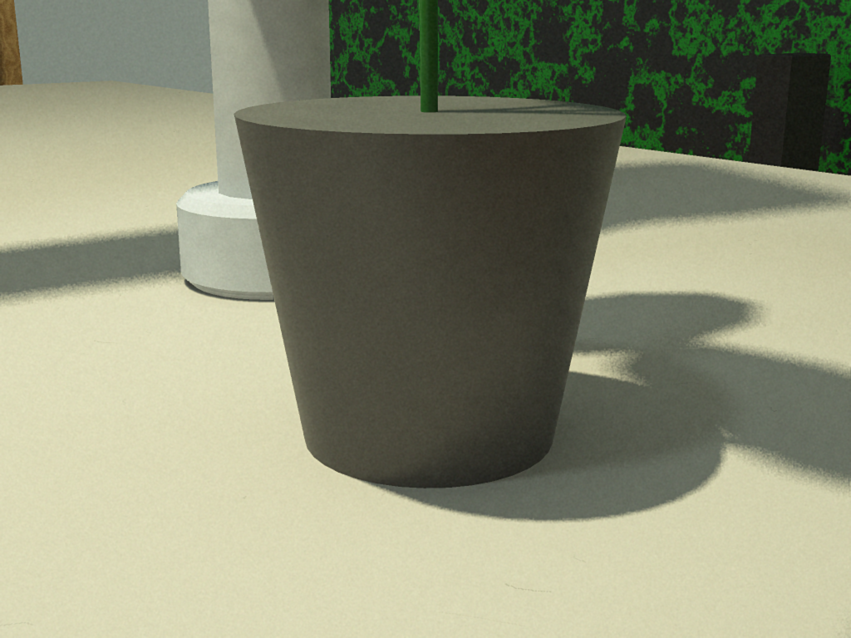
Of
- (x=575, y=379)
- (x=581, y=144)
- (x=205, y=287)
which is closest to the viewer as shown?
(x=581, y=144)

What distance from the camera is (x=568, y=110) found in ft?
0.796

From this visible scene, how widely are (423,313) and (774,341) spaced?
0.166 metres

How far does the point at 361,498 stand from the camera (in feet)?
0.743

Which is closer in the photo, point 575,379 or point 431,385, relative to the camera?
point 431,385

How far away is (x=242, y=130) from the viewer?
222 millimetres

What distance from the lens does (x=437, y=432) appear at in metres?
0.225

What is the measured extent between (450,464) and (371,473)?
0.018m

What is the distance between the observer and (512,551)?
0.205 metres

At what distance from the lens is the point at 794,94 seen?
2747 mm

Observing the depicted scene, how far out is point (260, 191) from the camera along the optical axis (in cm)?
22.3

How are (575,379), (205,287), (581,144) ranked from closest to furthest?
1. (581,144)
2. (575,379)
3. (205,287)

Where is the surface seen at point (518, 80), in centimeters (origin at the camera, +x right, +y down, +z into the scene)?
(35.8, -92.0, 399.2)

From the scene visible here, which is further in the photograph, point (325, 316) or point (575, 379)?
point (575, 379)

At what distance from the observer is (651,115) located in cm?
349.3

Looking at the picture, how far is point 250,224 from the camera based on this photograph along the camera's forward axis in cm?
36.8

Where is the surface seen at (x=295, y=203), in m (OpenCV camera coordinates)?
(-0.027, -0.024, 0.212)

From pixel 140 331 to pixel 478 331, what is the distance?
0.165 metres

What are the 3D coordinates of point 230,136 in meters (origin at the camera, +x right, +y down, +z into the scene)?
(-0.071, -0.067, 0.379)

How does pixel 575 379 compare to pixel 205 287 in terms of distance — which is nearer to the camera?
pixel 575 379

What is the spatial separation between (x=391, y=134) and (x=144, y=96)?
1.118 metres

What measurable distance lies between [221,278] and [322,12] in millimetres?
103

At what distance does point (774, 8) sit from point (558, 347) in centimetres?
313.4
